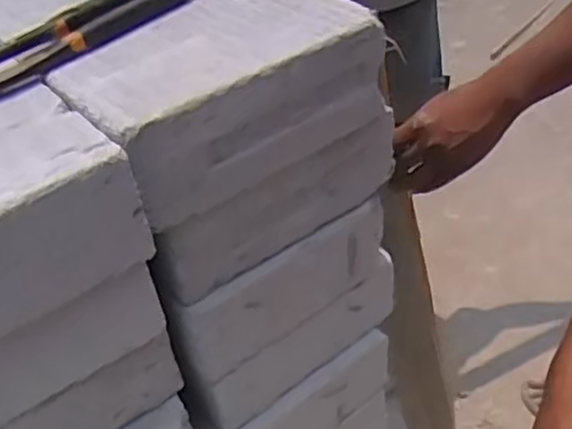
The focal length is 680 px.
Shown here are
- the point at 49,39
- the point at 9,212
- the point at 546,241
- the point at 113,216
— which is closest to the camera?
the point at 9,212

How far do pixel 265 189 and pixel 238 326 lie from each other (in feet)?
0.354

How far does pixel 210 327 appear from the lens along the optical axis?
46.9 centimetres

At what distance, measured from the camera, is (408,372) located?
1115 mm

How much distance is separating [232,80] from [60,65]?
11.8 cm

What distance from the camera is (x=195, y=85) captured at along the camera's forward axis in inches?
15.42

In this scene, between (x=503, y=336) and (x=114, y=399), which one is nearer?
(x=114, y=399)

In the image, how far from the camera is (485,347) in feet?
5.108

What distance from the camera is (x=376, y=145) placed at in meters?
0.505

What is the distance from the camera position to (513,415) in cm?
142.8

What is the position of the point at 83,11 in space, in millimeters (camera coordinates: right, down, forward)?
(-139, -139, 470)

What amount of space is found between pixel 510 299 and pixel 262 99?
1526 millimetres

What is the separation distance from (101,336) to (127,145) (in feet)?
0.421

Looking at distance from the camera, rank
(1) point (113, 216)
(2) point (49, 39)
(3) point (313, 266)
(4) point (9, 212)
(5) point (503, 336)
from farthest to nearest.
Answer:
1. (5) point (503, 336)
2. (3) point (313, 266)
3. (2) point (49, 39)
4. (1) point (113, 216)
5. (4) point (9, 212)

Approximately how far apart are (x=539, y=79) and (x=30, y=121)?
0.478 metres

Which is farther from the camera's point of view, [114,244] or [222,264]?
[222,264]

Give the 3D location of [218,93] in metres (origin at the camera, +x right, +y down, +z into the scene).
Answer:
(-0.038, -0.068, 0.387)

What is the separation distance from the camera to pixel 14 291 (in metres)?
0.351

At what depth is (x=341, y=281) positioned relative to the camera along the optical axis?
1.830ft

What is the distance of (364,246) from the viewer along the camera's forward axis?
1.833 feet

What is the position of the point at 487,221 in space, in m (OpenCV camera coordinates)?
(0.582, 0.021, 1.961)

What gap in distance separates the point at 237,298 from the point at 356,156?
13.5 cm

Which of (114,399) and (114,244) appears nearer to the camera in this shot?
(114,244)
